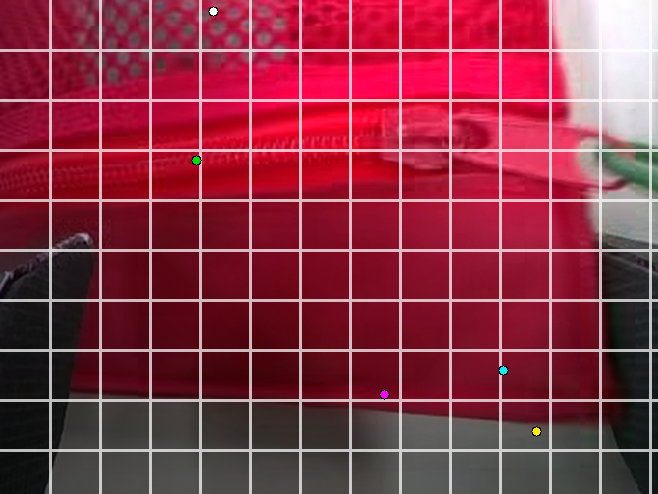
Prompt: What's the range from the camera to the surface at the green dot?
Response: 3.9 in

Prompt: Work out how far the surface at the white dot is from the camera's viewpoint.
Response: 4.1 in

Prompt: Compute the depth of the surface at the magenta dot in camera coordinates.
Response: 3.7 in

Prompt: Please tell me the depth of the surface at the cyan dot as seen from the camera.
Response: 3.5 in

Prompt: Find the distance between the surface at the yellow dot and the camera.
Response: 3.6 in

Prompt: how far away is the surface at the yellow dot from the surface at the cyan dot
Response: 0.4 in

